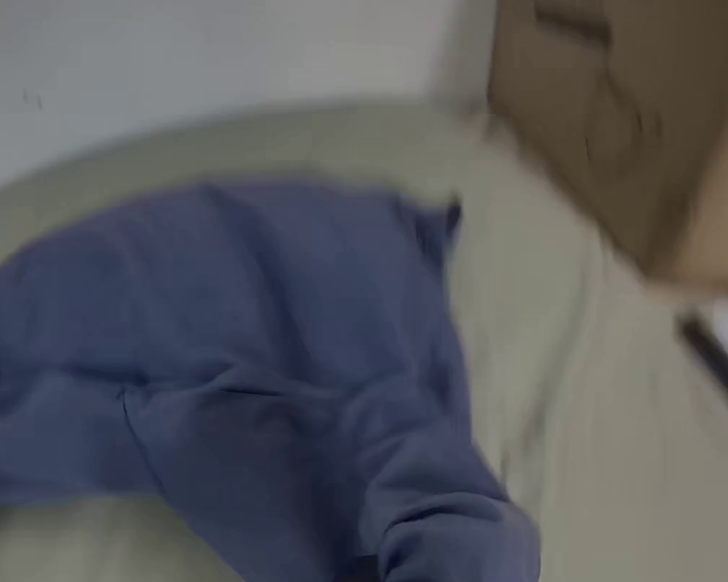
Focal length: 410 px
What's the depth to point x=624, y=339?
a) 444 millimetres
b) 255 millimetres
b

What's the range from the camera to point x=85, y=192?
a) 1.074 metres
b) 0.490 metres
b

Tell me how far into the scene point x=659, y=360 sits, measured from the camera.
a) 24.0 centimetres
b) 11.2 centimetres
a

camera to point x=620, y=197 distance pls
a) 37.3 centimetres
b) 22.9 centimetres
a

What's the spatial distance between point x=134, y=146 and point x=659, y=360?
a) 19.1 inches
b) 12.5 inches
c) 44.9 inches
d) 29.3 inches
d

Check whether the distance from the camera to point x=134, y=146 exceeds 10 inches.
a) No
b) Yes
b

